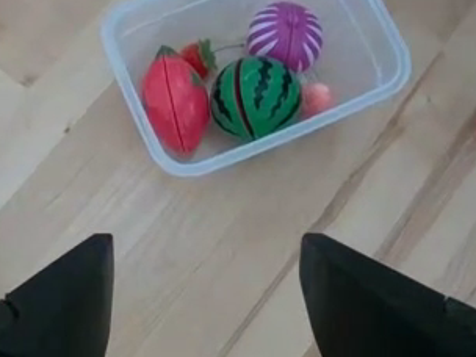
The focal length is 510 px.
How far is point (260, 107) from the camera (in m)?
0.33
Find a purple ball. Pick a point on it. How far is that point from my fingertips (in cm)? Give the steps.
Where the fingertips would meet: at (212, 261), depth ≈ 11.0 cm
Purple ball: at (285, 35), depth ≈ 36.0 cm
Ahead = object depth - fingertip depth = 36.0 - 11.0 = 25.0 cm
Right of the fingertips ≈ 7.5 cm
Down from the fingertips ≈ -11.7 cm
Total distance = √(ahead² + right² + down²) = √(25.0² + 7.5² + (-11.7)²) = 28.6 cm
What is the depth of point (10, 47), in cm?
40.0
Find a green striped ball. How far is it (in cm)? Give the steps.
Pixel: (254, 96)
Opposite edges: (214, 117), (295, 76)
Size in the image = √((295 - 214)² + (117 - 76)²) = 91 px
Physical size ≈ 6.0 cm
Distance from the camera = focal length × physical size / size in the image = 510 × 6.0 / 91 = 33.6 cm
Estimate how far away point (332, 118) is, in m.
0.30
